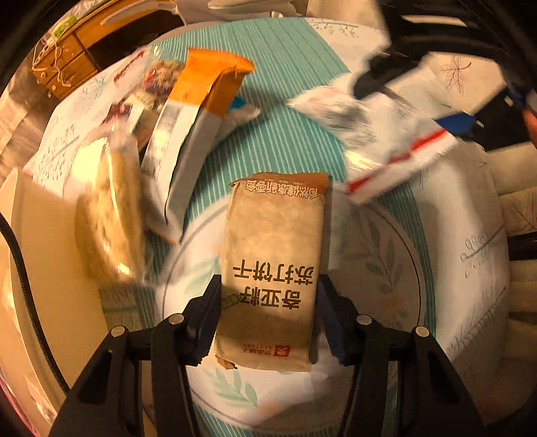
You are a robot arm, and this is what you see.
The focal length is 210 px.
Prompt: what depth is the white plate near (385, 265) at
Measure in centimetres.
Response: around 13 cm

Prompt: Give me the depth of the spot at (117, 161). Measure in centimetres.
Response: around 9 cm

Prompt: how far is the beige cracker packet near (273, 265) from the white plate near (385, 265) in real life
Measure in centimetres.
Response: around 8 cm

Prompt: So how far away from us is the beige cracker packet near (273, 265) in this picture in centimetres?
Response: around 11 cm

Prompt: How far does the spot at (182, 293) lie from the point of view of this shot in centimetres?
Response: around 12 cm

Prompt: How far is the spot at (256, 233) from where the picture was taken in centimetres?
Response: around 11 cm

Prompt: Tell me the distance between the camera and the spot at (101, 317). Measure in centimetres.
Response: around 11 cm

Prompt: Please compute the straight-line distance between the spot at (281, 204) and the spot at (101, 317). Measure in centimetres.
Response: around 16 cm

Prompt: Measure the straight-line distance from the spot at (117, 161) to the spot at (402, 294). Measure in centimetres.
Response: around 21 cm

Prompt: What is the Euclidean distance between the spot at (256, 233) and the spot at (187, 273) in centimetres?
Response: around 5 cm

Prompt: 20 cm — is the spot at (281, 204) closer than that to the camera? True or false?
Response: true

